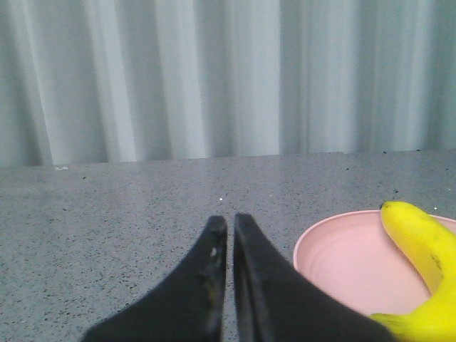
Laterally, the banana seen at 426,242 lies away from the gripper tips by 6.7 inches to the right.
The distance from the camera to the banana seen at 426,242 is 11.8 inches.
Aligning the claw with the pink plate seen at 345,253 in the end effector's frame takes 4.8 inches to the right and 5.7 inches down.
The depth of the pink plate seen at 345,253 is 14.1 inches.
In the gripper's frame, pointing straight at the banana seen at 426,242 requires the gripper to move down.
